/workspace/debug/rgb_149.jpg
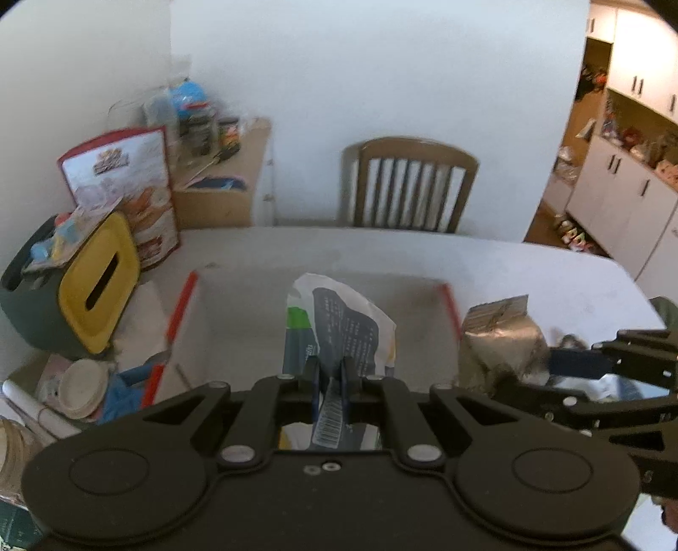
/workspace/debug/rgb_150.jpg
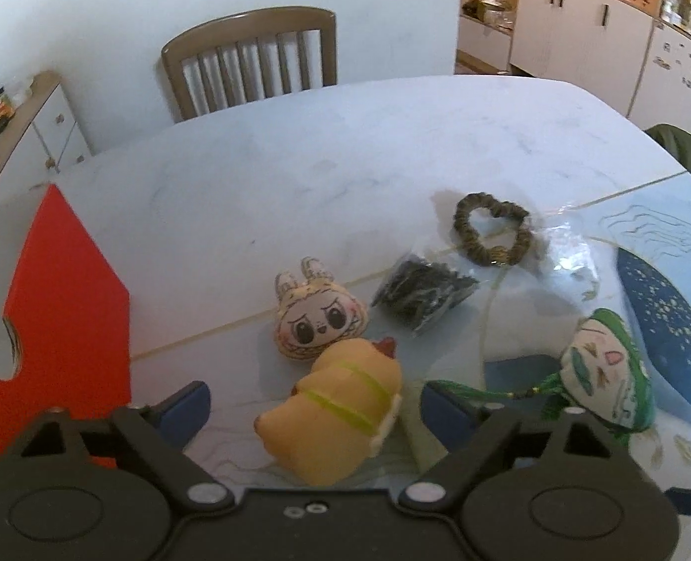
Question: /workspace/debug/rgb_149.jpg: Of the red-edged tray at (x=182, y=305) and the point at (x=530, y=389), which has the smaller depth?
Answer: The point at (x=530, y=389)

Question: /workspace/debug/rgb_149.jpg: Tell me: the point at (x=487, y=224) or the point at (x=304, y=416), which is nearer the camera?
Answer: The point at (x=304, y=416)

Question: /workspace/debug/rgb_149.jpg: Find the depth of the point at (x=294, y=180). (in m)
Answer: 1.101 m

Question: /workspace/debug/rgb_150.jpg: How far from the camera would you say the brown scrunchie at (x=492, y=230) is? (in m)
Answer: 0.256 m

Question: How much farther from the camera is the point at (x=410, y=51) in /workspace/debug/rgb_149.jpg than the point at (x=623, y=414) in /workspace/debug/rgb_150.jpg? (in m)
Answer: 0.661 m

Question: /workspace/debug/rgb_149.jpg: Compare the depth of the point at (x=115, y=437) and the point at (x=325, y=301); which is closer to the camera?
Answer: The point at (x=115, y=437)

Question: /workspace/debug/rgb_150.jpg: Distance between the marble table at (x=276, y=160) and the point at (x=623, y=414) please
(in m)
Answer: 0.317 m

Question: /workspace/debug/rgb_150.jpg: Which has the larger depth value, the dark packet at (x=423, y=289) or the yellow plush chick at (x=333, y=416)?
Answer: The dark packet

